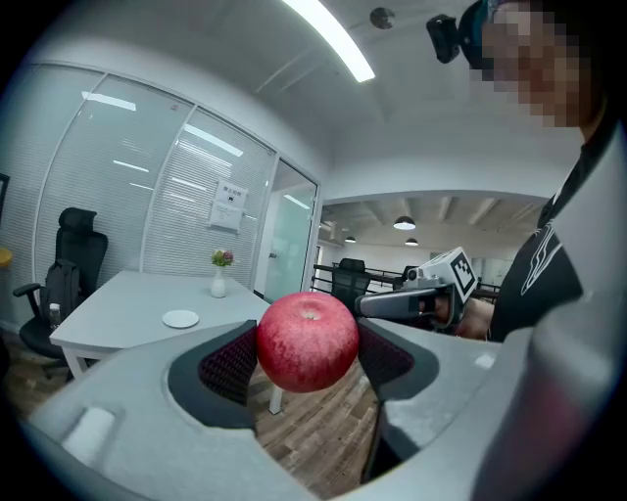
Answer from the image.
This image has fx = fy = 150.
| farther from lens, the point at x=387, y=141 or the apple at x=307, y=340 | the point at x=387, y=141 |
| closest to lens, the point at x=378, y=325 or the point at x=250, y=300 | the point at x=378, y=325 |
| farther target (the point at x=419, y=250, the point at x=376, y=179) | the point at x=419, y=250 |
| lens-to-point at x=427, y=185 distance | 1.59m |
